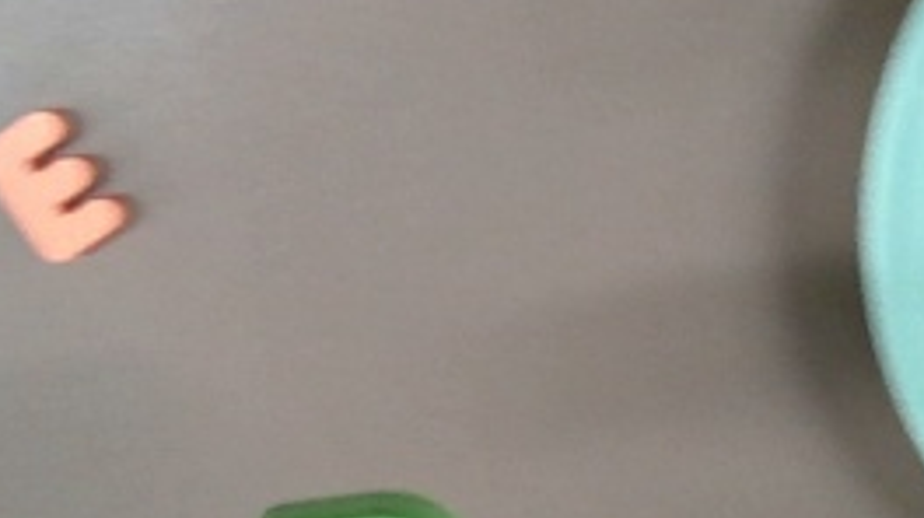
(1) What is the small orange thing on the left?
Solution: It is a letter E.
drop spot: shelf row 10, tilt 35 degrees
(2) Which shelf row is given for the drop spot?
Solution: Row 10
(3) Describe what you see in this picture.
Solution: A grey surface has an orange letter E at the left, part of a green object at the bottom edge, and part of a round-edged teal object at the right.
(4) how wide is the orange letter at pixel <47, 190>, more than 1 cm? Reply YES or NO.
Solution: YES.
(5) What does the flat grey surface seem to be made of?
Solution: It looks like brushed metal.
